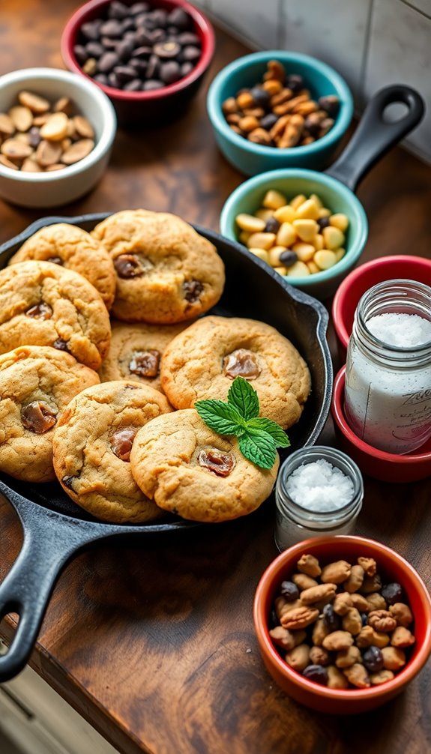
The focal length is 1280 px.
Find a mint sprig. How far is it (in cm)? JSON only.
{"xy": [245, 423], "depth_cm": 69.8}
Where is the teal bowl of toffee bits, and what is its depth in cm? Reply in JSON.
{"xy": [301, 83], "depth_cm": 90.3}
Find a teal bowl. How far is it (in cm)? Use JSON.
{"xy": [328, 198], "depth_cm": 84.3}
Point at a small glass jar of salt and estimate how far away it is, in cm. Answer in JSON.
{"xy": [316, 495], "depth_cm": 66.7}
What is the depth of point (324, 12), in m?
0.903
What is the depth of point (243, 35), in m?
0.986
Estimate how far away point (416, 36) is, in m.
0.851
